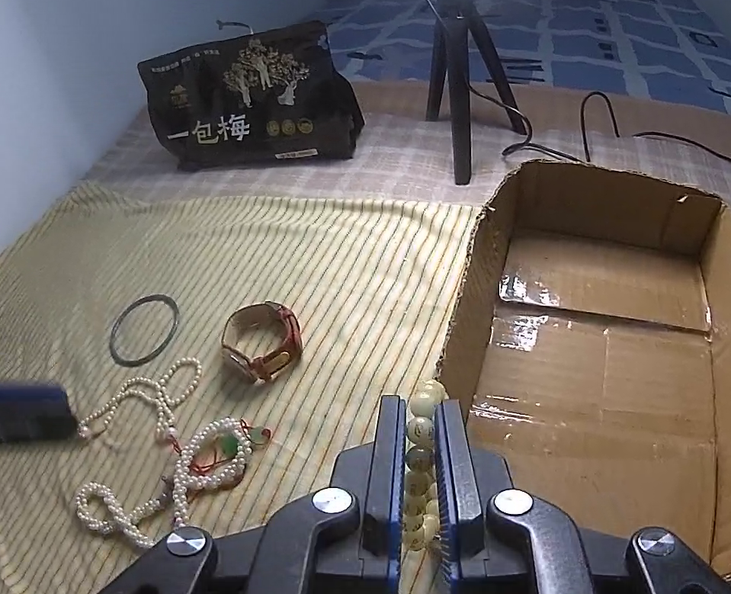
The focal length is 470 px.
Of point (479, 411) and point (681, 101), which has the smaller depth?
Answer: point (479, 411)
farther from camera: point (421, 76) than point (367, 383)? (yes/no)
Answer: Yes
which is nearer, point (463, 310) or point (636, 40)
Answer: point (463, 310)
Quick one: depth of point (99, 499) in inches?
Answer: 10.7
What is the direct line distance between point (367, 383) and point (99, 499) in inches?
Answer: 8.4
